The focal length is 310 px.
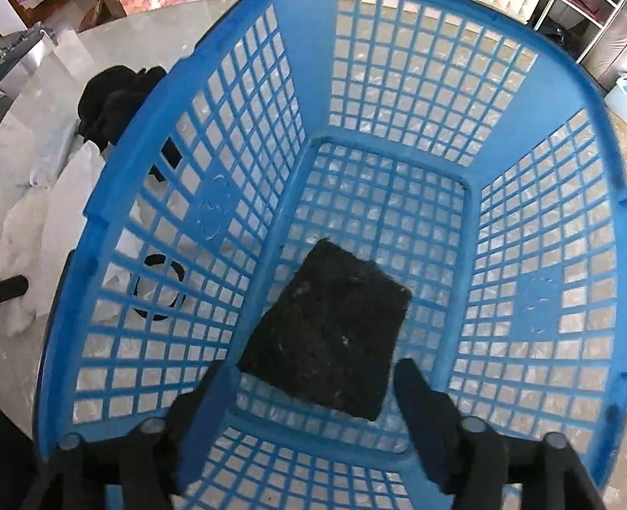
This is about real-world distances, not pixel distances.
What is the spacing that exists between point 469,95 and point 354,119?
0.088 meters

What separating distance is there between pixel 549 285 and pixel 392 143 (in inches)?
6.03

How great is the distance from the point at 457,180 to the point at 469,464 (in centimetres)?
21.2

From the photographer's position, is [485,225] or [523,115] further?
[485,225]

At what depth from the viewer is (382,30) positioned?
14.0 cm

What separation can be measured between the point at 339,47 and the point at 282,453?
259mm

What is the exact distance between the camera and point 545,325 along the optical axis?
112 millimetres

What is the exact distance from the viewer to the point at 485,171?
0.200 metres

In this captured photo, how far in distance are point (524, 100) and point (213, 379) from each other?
219mm

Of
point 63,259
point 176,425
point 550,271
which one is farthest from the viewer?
point 63,259

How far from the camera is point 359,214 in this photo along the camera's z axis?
0.704 feet

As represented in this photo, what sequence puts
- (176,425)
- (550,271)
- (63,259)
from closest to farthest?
(176,425), (550,271), (63,259)

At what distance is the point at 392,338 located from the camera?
184 millimetres

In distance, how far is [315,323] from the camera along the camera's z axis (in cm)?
18.6

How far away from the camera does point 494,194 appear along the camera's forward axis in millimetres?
194

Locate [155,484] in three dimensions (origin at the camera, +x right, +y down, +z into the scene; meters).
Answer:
(-0.034, 0.048, 0.045)

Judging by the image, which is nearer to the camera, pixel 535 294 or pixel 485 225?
pixel 535 294

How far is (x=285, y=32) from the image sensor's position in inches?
5.50

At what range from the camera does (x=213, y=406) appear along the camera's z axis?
8.6 cm

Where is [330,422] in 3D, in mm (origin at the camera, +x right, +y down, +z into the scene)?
(12, 109, 179)

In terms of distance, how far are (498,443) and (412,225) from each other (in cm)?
17.1

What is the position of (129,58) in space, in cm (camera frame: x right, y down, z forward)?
(-25.5, -28.5, 30.8)

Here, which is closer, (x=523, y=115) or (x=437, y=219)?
(x=523, y=115)
